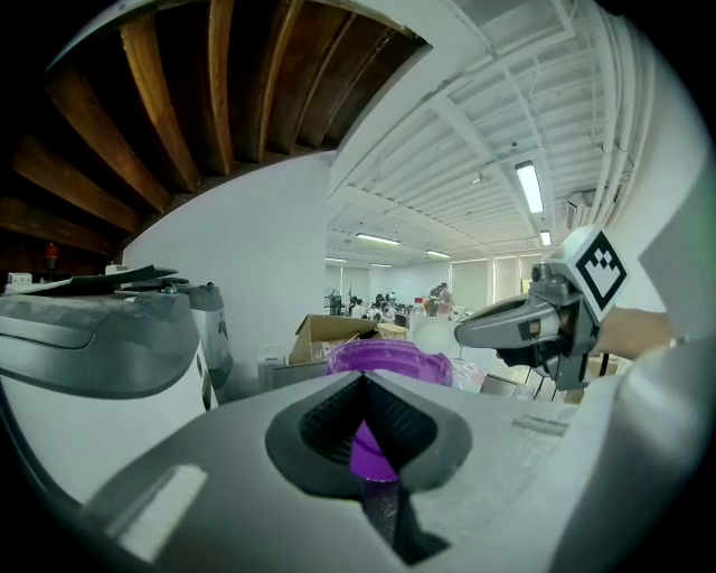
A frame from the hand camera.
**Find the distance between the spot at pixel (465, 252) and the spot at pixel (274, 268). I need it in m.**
Roughly 5.44 metres.

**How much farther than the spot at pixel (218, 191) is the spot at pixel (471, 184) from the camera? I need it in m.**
Estimated 0.90 metres.

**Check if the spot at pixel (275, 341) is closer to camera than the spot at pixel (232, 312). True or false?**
false

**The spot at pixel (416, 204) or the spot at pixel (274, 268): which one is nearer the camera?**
That's the spot at pixel (274, 268).

